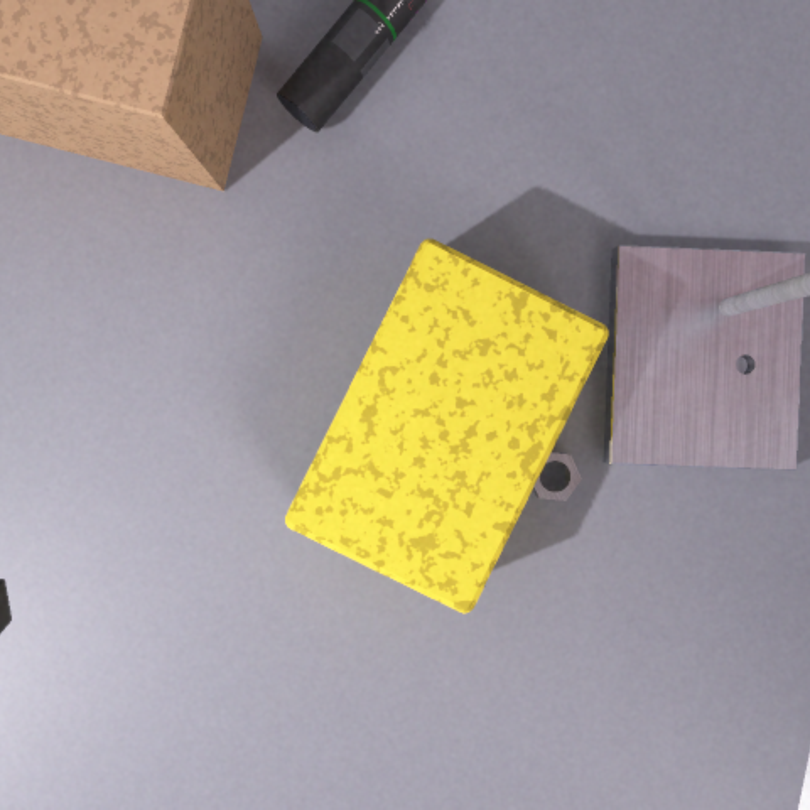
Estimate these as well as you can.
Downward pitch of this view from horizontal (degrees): 89
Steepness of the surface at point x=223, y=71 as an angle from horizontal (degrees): 90
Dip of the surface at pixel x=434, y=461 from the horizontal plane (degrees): 0
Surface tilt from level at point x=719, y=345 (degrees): 0
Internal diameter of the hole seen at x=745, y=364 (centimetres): 0.7
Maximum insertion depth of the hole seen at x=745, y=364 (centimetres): 0.6
